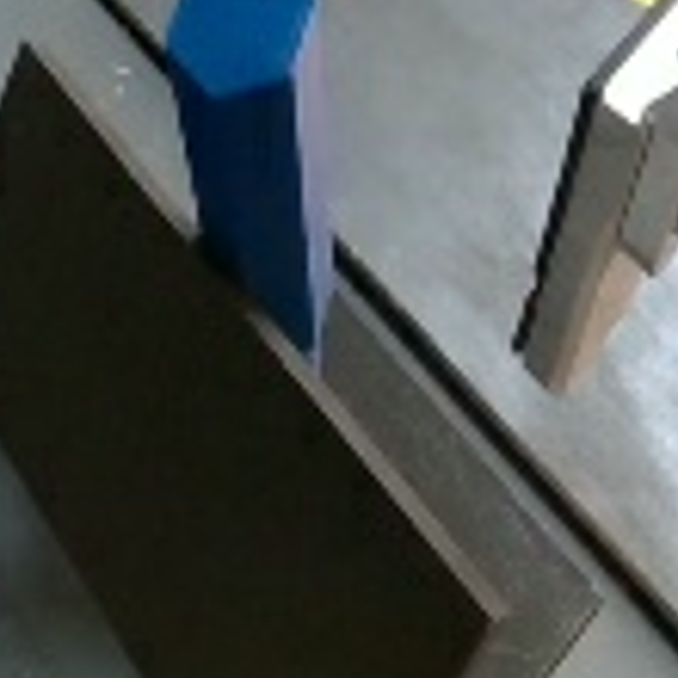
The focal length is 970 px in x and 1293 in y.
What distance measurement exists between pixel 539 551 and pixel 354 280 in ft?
0.71

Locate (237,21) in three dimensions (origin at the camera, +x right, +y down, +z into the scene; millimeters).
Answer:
(-15, -34, 138)

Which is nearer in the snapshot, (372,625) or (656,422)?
(372,625)

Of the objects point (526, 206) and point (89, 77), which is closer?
point (89, 77)

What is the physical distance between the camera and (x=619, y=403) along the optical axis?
0.38 m

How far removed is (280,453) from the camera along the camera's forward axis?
0.15 metres

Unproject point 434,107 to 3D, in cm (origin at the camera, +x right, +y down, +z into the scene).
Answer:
(4.4, -8.1, 45.2)

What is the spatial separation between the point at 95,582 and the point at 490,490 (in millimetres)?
91

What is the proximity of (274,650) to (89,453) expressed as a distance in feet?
0.15

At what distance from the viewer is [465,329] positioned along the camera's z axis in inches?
15.68

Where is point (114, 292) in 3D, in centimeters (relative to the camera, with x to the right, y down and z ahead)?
(-4.0, -0.6, 16.8)

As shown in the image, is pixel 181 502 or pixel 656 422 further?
pixel 656 422

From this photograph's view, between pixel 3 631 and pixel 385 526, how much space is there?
0.200ft

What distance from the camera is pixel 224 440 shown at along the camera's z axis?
0.15m

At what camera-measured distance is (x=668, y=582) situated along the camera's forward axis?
35.1 cm

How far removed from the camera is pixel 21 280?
18.0cm

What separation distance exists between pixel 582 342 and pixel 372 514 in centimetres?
3.8

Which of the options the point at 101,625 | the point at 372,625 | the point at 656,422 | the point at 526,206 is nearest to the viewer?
the point at 372,625

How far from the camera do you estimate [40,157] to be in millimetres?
178

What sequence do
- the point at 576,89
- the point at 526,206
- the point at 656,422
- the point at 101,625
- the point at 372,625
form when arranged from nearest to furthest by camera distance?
1. the point at 372,625
2. the point at 101,625
3. the point at 656,422
4. the point at 526,206
5. the point at 576,89

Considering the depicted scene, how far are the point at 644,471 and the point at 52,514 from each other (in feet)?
0.85

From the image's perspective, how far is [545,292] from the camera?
0.12 meters

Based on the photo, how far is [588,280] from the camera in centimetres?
11.3
